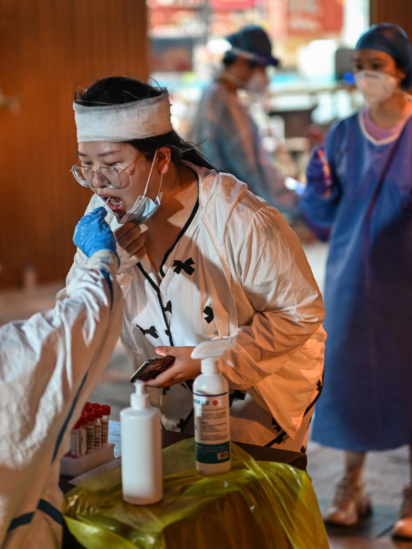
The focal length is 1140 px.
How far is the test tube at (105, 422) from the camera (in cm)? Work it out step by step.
Endpoints: (105, 404), (106, 444)
True size: about 7.6 cm
Size in the image = sqrt((106 - 105)^2 + (444 - 404)^2) = 40 px
Depth = focal length * true size / size in the image = 1140 * 7.6 / 40 = 216.6 cm
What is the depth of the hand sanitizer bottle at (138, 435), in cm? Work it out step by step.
Endpoints: (140, 380), (143, 505)
True size: about 21.8 cm
Size in the image = sqrt((143 - 140)^2 + (505 - 380)^2) = 125 px
Depth = focal length * true size / size in the image = 1140 * 21.8 / 125 = 198.8 cm
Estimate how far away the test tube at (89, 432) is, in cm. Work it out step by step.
Endpoints: (90, 411), (89, 452)
True size: about 7.6 cm
Size in the image = sqrt((90 - 89)^2 + (452 - 411)^2) = 41 px
Depth = focal length * true size / size in the image = 1140 * 7.6 / 41 = 211.3 cm
